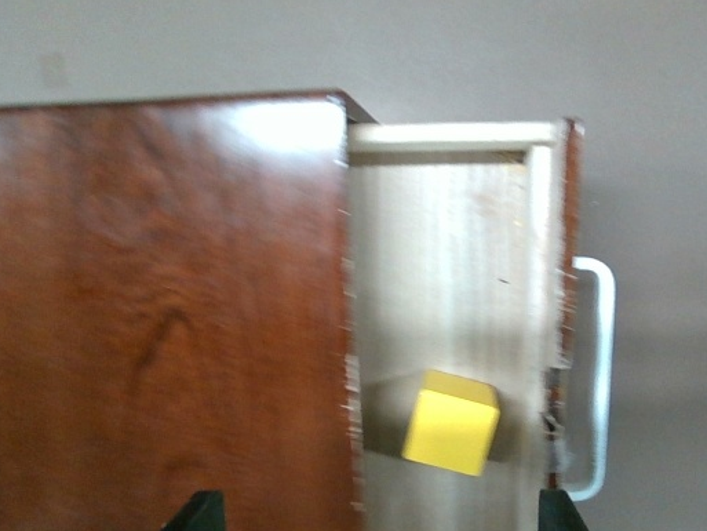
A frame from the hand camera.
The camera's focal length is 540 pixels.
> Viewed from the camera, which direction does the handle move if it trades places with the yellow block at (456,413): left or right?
Left.
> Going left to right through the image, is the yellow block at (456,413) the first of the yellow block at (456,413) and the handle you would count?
Yes.
